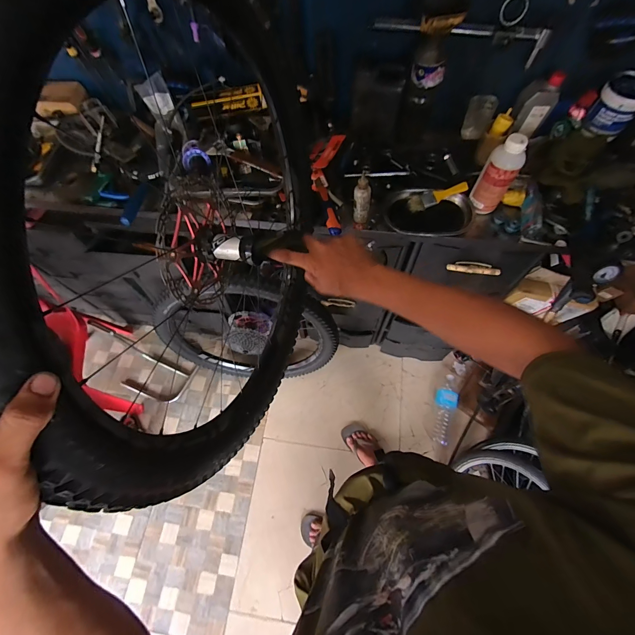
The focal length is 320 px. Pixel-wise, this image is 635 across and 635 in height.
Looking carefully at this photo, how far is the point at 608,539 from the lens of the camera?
187mm

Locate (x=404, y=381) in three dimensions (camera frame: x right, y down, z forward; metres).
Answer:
(0.410, 0.301, 1.485)

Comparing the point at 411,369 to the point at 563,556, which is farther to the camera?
the point at 411,369

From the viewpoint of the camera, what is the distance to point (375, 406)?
145.7 cm

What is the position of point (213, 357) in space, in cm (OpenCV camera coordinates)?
(-47.3, 18.4, 144.0)

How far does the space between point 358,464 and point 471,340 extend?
1.073m

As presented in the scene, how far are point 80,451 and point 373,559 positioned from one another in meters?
0.295

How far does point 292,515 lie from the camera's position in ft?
4.187

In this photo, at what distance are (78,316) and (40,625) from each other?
49.19 inches

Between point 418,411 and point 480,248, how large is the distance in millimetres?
849

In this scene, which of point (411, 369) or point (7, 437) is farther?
point (411, 369)

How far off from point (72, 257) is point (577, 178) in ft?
5.053

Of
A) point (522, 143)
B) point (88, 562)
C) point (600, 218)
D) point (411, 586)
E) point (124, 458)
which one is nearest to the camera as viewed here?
point (411, 586)

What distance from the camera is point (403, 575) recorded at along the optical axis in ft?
0.845

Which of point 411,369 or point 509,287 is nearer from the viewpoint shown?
point 509,287

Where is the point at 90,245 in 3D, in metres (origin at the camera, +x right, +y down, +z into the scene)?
(-0.723, -0.229, 1.005)

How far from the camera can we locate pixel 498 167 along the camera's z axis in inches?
27.19

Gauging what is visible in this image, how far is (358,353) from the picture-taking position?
1540 mm

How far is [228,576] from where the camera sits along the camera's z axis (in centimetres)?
119.2

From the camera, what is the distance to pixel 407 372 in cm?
149.7

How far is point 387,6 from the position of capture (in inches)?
27.52

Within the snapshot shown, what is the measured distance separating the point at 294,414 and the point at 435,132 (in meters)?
1.207

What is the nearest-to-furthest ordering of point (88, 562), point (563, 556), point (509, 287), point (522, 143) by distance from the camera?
point (563, 556) < point (522, 143) < point (509, 287) < point (88, 562)
